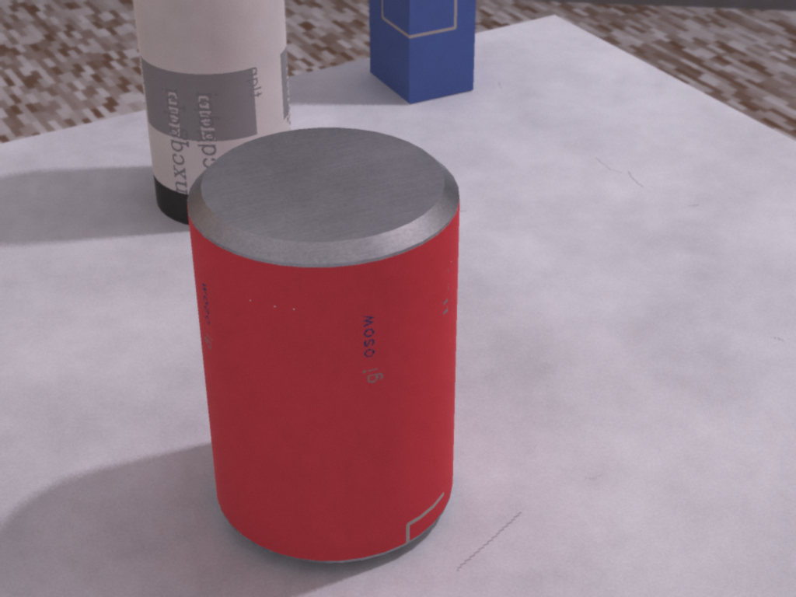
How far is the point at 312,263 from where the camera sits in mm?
330

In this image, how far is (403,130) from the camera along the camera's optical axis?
0.637 metres

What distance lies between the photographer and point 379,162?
36.8cm

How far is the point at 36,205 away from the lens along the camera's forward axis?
0.575 meters

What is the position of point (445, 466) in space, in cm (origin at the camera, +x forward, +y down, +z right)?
(39.5, 5.0, 1.4)

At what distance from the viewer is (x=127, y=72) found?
2753 millimetres

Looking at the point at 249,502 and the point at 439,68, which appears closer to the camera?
the point at 249,502

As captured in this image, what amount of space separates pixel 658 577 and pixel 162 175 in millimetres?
277

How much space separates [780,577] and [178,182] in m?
0.291

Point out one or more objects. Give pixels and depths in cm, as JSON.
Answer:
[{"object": "can", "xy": [328, 339], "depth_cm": 34.3}]

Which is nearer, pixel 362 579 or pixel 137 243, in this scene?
pixel 362 579

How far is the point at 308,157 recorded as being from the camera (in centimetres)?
37.1

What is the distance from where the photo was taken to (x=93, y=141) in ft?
2.058

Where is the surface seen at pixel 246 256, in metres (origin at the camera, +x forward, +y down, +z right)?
(0.335, -0.011, -0.038)

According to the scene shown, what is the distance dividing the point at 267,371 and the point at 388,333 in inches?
1.34

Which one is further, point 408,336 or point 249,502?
point 249,502

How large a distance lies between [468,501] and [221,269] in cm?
12.1

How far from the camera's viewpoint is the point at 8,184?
1.941ft
